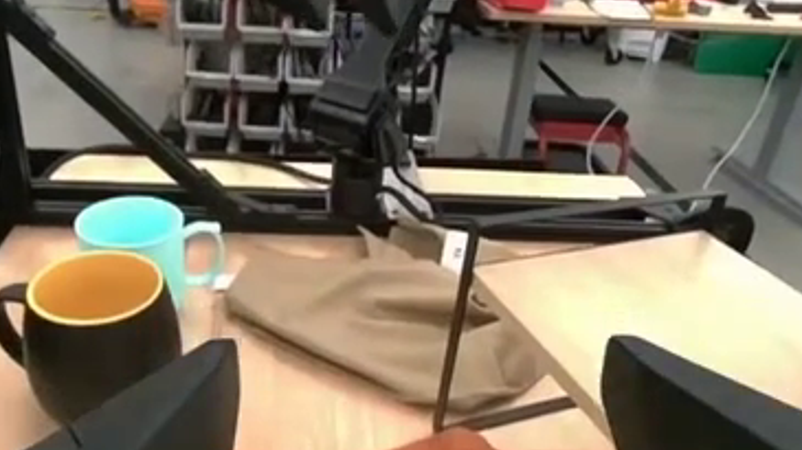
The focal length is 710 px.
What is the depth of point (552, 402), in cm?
56.1
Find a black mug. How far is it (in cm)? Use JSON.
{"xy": [99, 341], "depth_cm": 44.1}
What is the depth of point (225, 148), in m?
2.367
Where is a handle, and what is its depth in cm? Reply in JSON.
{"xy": [203, 229], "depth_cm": 61.6}
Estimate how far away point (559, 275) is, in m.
0.447
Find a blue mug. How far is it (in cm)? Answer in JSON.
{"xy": [139, 227], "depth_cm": 59.6}
